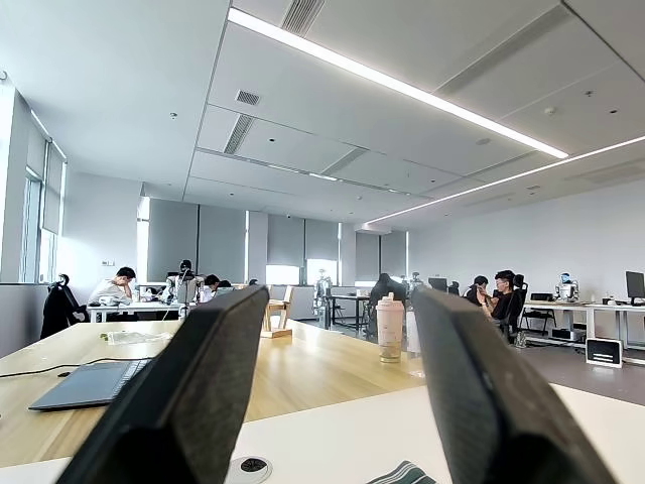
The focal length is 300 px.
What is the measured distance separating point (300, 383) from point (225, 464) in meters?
0.58

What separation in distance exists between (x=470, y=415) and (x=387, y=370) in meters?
0.70

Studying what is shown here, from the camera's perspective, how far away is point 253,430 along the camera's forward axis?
41.0cm

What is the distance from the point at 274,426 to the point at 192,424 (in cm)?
41.8

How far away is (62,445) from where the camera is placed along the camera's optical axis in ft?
1.20

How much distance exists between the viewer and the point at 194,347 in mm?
63

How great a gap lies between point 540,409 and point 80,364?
91.9 cm

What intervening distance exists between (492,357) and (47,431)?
1.851 feet

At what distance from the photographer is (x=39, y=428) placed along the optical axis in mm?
403

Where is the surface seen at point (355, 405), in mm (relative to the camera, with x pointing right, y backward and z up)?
(40, -494, -230)

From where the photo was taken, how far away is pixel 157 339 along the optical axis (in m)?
0.97

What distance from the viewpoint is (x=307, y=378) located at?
0.65m

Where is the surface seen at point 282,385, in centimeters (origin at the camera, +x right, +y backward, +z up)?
(-9.4, -60.1, -24.1)

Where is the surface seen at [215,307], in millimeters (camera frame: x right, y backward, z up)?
(-27, -71, -10)

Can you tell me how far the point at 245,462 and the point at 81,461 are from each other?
356 mm

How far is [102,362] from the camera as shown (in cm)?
72.2

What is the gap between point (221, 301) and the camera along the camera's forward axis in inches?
2.93

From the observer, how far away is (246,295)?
0.08 meters
